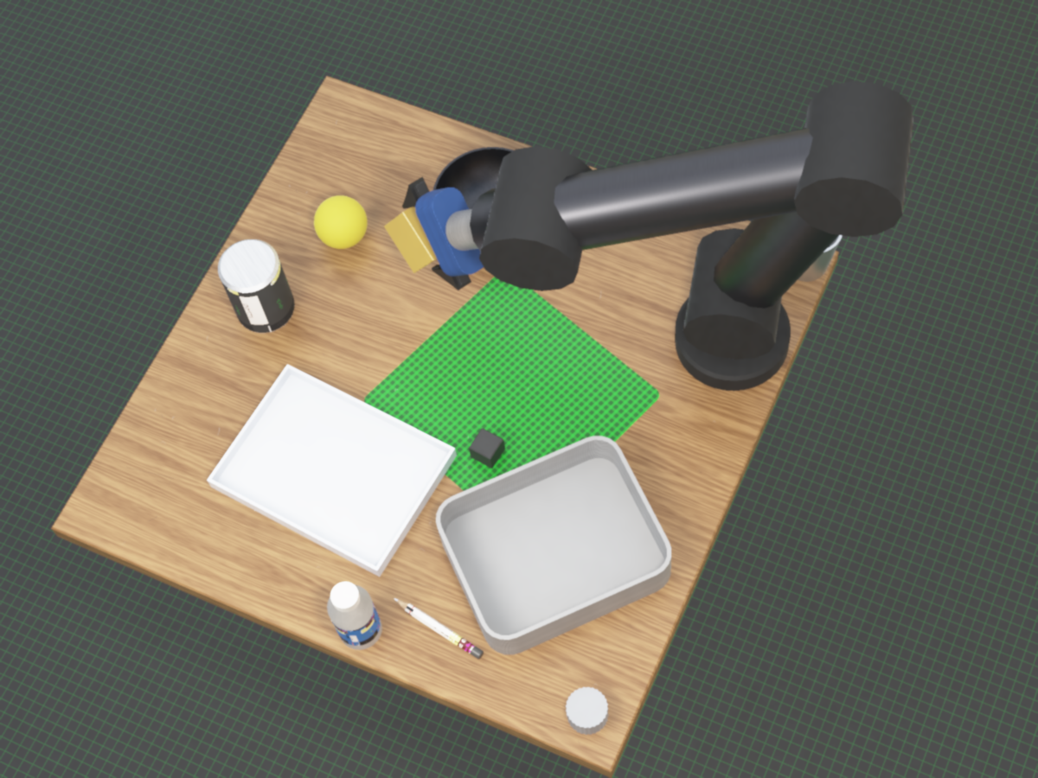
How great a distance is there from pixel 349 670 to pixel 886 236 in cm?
126.5

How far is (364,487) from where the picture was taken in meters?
2.040

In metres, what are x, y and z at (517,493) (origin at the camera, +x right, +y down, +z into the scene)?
(-0.002, 0.122, 2.023)

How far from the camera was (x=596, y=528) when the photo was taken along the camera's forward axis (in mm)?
1996

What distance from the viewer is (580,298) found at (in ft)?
7.012

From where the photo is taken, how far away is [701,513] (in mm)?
1999

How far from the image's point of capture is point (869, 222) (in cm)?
170.3

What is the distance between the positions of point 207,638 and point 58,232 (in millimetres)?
901

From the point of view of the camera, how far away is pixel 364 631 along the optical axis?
1908mm

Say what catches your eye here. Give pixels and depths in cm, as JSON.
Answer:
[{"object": "block", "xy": [487, 448], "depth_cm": 202.1}, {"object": "cap", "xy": [586, 711], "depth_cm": 187.6}]

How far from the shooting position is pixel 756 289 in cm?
189.5

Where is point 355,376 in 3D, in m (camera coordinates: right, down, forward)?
(-0.199, -0.015, 2.111)

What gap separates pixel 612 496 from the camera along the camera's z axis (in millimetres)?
2012

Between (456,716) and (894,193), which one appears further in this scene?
(456,716)

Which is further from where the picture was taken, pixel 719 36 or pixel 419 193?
pixel 719 36

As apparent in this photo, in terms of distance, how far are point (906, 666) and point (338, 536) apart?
121.9cm

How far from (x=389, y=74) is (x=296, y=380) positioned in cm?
148.0

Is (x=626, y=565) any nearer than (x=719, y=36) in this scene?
Yes
